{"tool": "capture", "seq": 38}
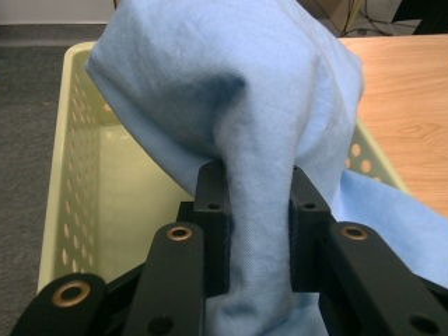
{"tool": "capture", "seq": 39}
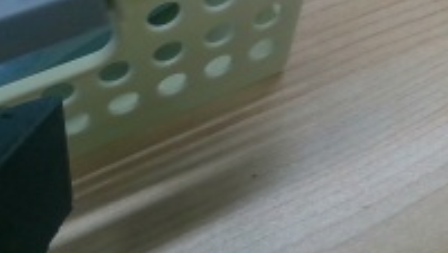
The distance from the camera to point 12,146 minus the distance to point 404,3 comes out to -0.116 m.
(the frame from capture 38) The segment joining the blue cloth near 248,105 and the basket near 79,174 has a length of 0.163 m.
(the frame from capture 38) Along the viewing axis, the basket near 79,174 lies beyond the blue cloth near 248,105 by 0.121 m.
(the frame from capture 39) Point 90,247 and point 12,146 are 0.077 m apart.
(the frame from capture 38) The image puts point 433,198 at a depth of 0.297 m.
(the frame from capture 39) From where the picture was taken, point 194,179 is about 0.154 m away.
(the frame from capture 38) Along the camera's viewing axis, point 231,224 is 0.085 m out.
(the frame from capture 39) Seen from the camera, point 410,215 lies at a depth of 0.149 m.
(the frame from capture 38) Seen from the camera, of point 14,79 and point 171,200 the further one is point 14,79.
